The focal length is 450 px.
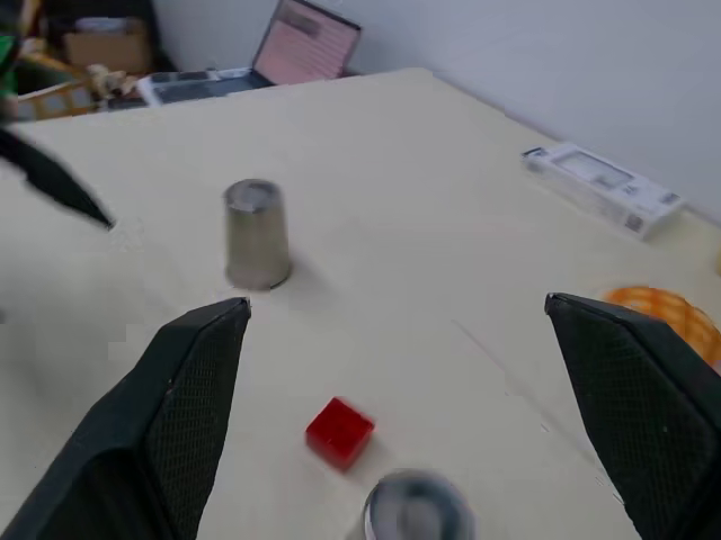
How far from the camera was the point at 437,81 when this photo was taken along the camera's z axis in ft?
2.750

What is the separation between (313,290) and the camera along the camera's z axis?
0.388 m

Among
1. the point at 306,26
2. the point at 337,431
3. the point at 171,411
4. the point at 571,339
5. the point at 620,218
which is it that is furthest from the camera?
the point at 306,26

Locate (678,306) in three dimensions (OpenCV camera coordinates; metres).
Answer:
(0.275, 0.031, 0.373)

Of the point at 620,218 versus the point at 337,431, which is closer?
the point at 337,431

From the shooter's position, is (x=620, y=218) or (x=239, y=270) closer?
(x=239, y=270)

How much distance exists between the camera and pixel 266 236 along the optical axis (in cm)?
35.6

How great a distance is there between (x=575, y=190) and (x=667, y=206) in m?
0.107

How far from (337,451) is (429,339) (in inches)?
5.29

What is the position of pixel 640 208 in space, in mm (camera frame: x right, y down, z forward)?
(343, -73, 527)

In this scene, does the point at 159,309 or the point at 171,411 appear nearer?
the point at 171,411

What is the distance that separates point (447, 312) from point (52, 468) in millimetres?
353

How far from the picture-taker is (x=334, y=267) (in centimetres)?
41.3

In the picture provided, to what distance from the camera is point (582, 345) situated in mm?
88

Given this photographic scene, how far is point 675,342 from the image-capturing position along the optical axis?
0.234 feet

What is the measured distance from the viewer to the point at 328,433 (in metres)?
0.268

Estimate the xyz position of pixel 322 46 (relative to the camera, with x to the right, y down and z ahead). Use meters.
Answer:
(-0.072, -0.508, 1.004)

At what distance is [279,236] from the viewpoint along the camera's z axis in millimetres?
367

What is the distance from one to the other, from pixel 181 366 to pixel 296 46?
1.145m

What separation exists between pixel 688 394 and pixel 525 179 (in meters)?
0.581

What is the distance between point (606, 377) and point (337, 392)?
249 mm

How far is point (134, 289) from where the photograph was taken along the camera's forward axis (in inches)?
14.16

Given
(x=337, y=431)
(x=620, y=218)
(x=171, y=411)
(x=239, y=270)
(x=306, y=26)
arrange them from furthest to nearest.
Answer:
(x=306, y=26) → (x=620, y=218) → (x=239, y=270) → (x=337, y=431) → (x=171, y=411)
